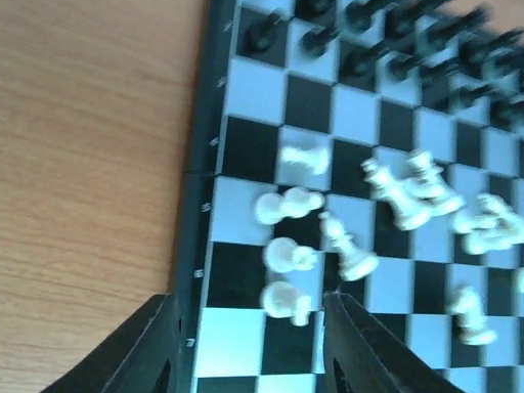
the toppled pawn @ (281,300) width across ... 17 mm.
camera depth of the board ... 196 mm.
